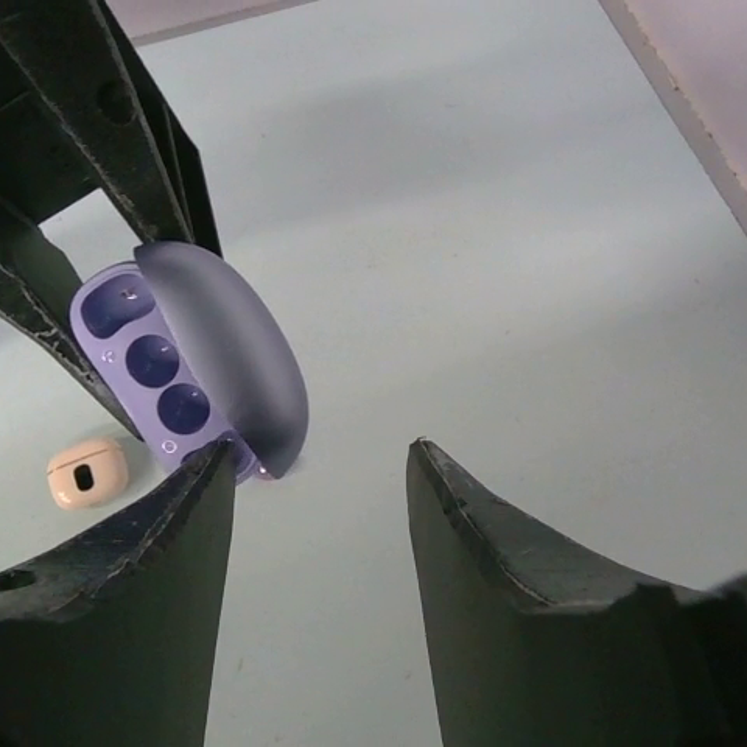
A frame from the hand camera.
If the robot was trying to centre the grey-purple charging case near x=178, y=333, did its aim overshoot to the right? Format: JSON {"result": "yes"}
If the left and right halves of the photo were swapped, would the part of the lilac case near x=117, y=322 end up in the right half? Format: JSON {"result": "yes"}
